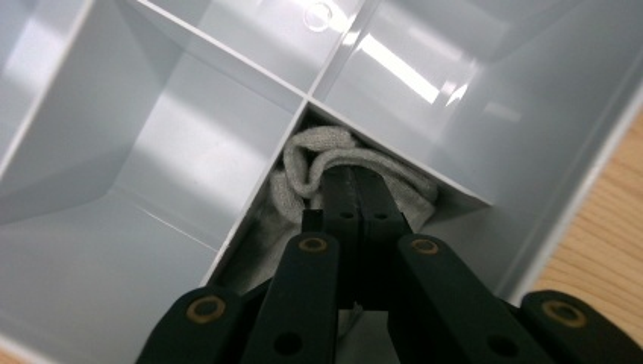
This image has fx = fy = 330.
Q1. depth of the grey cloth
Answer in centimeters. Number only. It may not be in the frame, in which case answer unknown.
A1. 10

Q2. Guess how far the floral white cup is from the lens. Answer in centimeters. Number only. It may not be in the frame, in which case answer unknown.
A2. unknown

